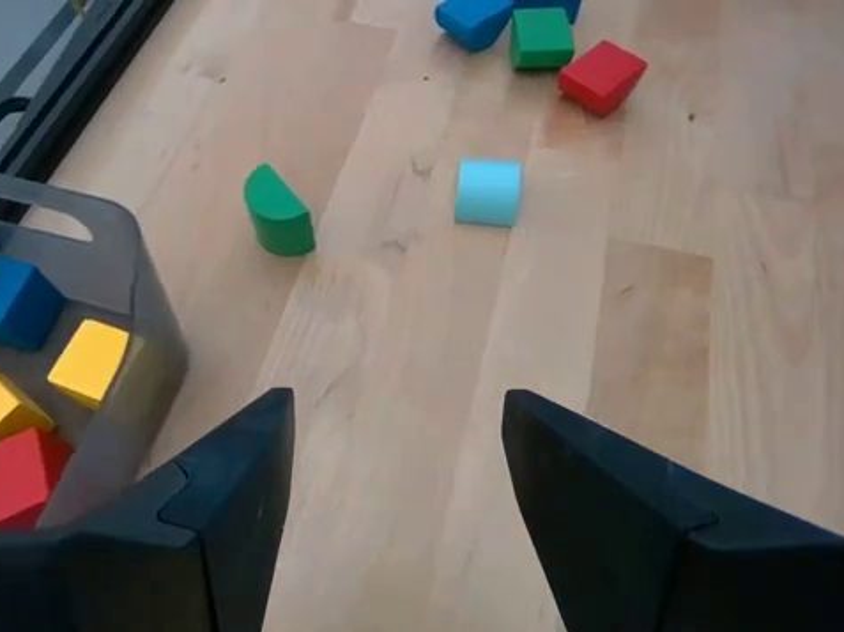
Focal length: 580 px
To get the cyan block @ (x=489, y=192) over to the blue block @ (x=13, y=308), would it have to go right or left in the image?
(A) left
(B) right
A
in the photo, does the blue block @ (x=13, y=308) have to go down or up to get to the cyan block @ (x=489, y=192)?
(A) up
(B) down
A
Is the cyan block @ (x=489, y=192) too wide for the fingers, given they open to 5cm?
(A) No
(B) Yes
A
